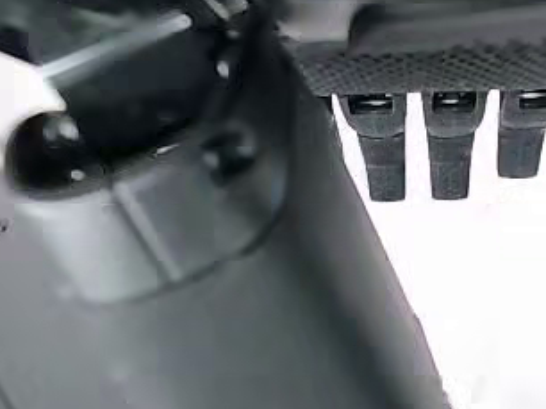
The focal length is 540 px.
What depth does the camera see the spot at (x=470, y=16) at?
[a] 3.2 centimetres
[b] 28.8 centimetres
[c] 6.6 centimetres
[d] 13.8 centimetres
[c]
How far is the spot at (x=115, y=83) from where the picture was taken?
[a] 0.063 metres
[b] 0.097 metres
[a]
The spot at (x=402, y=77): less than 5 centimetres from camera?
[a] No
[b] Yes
[a]
